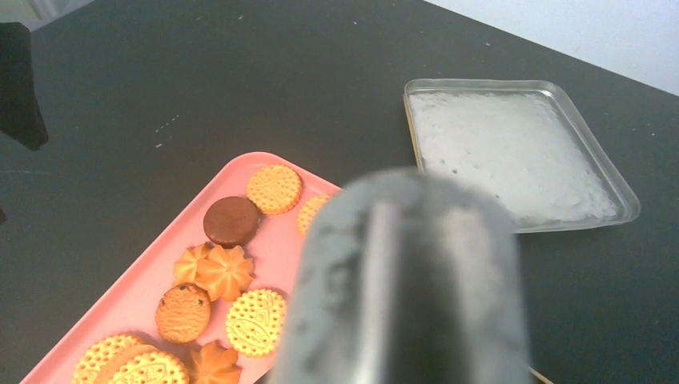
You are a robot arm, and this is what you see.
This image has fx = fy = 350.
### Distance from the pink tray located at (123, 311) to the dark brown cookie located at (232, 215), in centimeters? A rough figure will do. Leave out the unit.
11

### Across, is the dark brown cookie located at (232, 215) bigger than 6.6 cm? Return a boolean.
False

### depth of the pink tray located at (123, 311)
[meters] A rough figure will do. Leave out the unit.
0.26

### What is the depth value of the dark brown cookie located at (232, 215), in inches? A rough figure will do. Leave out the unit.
11

